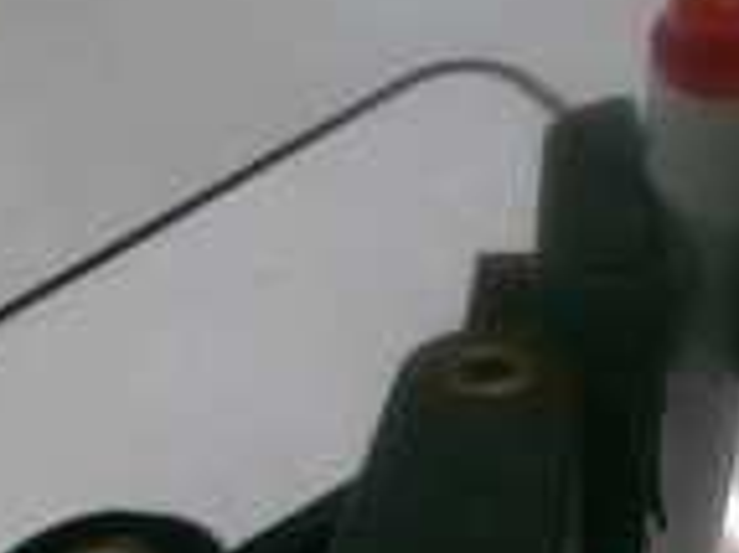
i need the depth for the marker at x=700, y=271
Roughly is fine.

9cm

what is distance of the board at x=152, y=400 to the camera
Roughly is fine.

21cm

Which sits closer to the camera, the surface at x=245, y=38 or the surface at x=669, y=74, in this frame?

the surface at x=669, y=74

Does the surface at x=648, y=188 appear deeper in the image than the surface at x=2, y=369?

nope

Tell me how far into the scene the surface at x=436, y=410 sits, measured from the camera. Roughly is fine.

7cm

